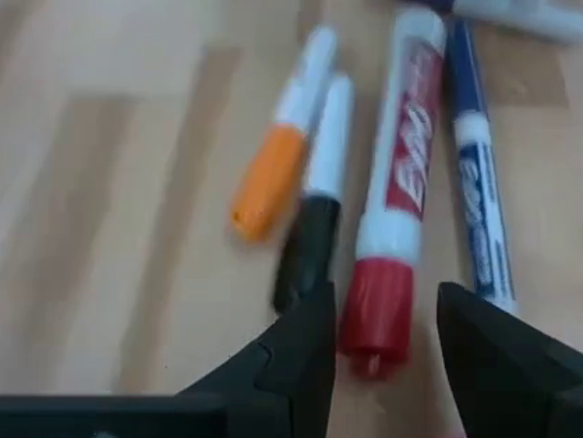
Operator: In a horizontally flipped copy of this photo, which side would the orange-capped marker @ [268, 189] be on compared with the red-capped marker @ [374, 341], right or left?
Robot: Right.
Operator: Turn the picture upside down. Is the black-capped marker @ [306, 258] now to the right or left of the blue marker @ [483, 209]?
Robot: Right.
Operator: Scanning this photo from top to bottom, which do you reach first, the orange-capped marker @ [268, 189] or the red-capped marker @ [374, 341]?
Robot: The orange-capped marker.
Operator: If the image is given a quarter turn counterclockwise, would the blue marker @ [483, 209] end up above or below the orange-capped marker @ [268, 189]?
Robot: Above.
